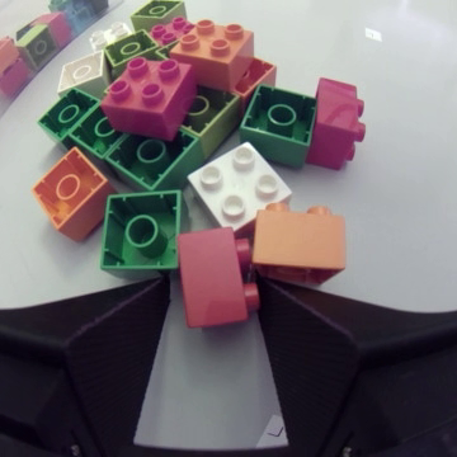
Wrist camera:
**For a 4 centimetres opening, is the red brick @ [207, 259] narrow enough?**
Yep.

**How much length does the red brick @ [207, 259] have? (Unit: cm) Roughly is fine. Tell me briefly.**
Roughly 3 centimetres at its longest.

